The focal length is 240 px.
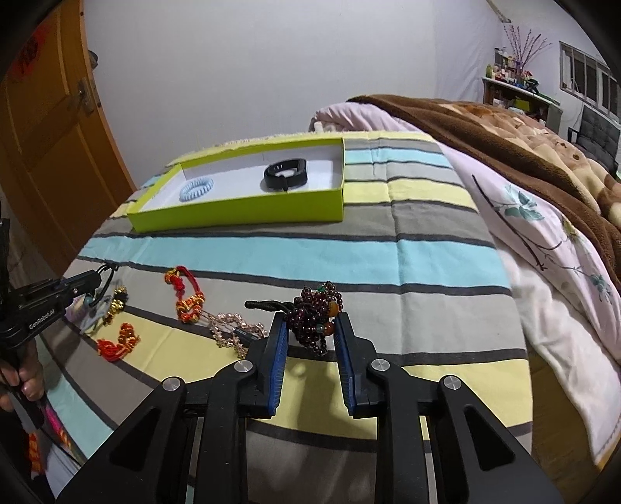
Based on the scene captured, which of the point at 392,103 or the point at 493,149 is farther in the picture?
the point at 392,103

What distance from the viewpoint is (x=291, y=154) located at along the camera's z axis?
32.1 cm

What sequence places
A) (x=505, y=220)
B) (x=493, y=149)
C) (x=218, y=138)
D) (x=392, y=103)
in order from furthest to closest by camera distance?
1. (x=218, y=138)
2. (x=392, y=103)
3. (x=493, y=149)
4. (x=505, y=220)

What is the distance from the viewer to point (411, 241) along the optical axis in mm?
185

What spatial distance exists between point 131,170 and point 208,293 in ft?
4.691

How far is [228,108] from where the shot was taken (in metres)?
1.052

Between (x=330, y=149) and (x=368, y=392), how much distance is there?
1.025 ft

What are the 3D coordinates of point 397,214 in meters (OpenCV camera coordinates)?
(0.083, -0.043, 0.211)

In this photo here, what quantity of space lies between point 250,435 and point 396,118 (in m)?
0.672

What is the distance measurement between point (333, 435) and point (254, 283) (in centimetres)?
12.4

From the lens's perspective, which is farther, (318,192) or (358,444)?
(318,192)

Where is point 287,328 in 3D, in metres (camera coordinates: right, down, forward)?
(-0.010, 0.033, 0.112)

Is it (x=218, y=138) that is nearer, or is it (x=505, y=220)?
(x=505, y=220)

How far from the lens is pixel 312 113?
1220 millimetres

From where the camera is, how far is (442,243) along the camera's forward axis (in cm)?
17.8

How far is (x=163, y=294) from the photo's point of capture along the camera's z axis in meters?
0.186

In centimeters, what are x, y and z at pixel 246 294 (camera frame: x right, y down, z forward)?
(-4.7, 2.6, 17.5)

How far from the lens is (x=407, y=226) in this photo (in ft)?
0.647

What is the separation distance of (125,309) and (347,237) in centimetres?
22.4

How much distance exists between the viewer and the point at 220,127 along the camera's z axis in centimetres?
111.2

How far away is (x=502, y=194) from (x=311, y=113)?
1.236 meters

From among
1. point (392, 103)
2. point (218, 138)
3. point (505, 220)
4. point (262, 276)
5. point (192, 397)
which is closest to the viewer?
point (192, 397)

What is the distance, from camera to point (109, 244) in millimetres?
270
